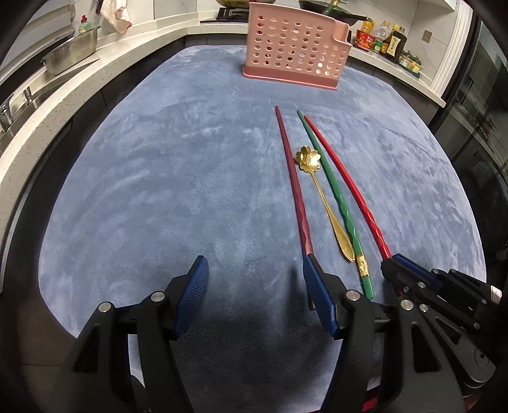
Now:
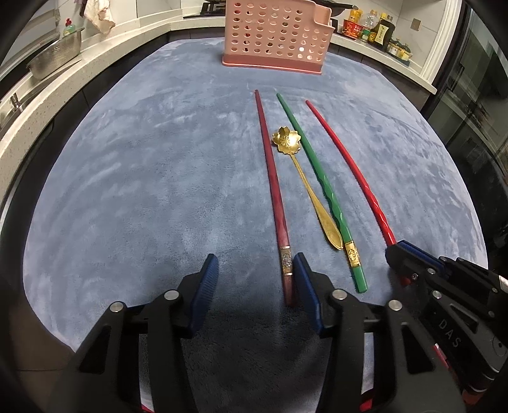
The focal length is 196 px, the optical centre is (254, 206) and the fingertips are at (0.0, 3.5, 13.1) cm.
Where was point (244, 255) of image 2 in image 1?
[271, 264]
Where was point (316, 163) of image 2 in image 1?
[333, 181]
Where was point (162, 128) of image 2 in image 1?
[190, 139]
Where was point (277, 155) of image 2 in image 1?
[300, 173]
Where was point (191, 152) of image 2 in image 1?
[221, 166]
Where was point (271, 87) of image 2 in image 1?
[292, 103]
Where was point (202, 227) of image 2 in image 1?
[232, 237]
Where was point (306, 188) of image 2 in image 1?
[325, 205]
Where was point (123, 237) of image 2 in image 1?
[154, 243]
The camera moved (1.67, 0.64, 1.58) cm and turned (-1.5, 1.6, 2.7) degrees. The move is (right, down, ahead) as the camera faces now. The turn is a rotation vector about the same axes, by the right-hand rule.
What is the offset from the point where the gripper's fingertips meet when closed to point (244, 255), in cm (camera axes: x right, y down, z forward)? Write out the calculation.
In image 1: (271, 264)
Lens distortion: small
With the camera's turn undone = (271, 264) rotated by (1.5, -1.6, -2.7) degrees = (268, 258)
Parallax in x = 268 - 244 = 24 px
Pixels from centre = 268 - 254 = 14 px
Depth = (focal length * move right - pixels from centre * move ahead) / parallax = (196 * 1.67 - 14 * 1.58) / 24 = (327.32 - 22.12) / 24 = 305.2 / 24 = 12.7 cm
Right of the camera = (x - centre x) * depth / focal length = (244 - 254) * 12.7 / 196 = -0.6 cm
Down from the camera = (y - centre y) * depth / focal length = (255 - 206) * 12.7 / 196 = 3.2 cm
From the fingertips = (right, down, depth) - fingertips = (-0.6, 3.2, 12.7) - (0.0, 3.5, 13.1) = (-0.6, -0.3, -0.4) cm
Is that point where the fingertips would close? yes
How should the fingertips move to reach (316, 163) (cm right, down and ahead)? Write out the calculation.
In image 1: (333, 181)
Lens distortion: too large to triangulate
Depth ~ 16.8 cm
Right of the camera ~ 5.6 cm
Down from the camera ~ -3.9 cm
From the fingertips = (right, down, depth) - fingertips = (5.6, -3.9, 16.8) - (0.0, 3.5, 13.1) = (5.6, -7.4, 3.7) cm
Is that point where the fingertips would close? no
